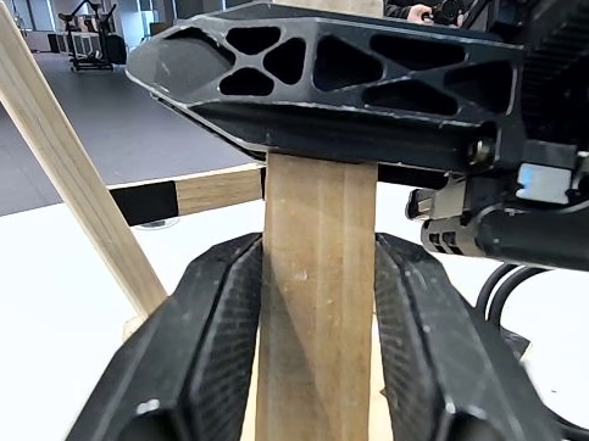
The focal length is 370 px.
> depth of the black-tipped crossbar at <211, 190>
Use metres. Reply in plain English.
The estimated depth of the black-tipped crossbar at <211, 190> from the camera is 0.276 m.
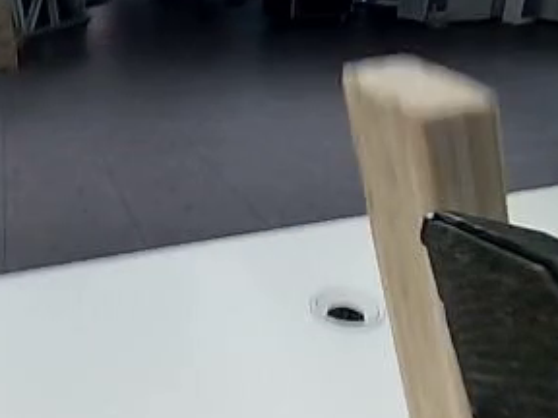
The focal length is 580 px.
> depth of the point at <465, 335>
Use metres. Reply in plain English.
The estimated depth of the point at <465, 335> from the camera is 0.090 m.
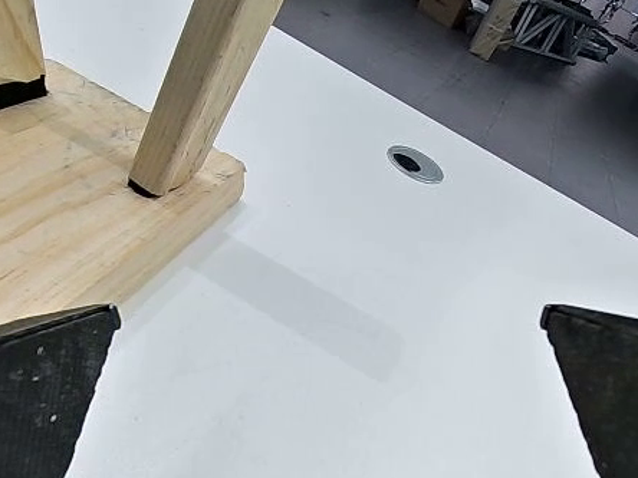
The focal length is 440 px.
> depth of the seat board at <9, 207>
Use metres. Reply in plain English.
The estimated depth of the seat board at <9, 207> from the camera is 0.186 m.
